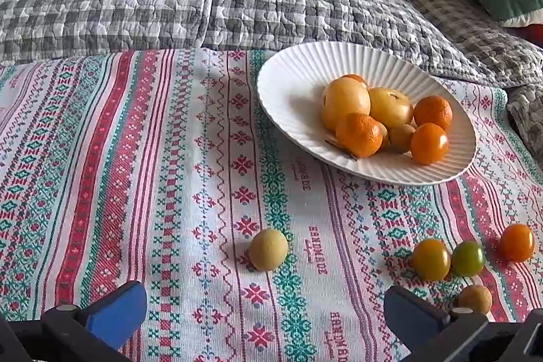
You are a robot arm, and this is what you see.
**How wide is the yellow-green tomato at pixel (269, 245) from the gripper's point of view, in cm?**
2.8 centimetres

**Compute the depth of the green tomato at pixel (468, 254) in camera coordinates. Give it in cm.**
24.7 centimetres

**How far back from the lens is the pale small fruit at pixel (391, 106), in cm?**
31.7 centimetres

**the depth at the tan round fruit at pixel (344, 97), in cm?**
30.3 centimetres

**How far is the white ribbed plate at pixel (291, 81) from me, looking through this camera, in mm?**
344 millimetres

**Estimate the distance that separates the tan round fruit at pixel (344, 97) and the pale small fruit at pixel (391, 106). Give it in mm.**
50 millimetres

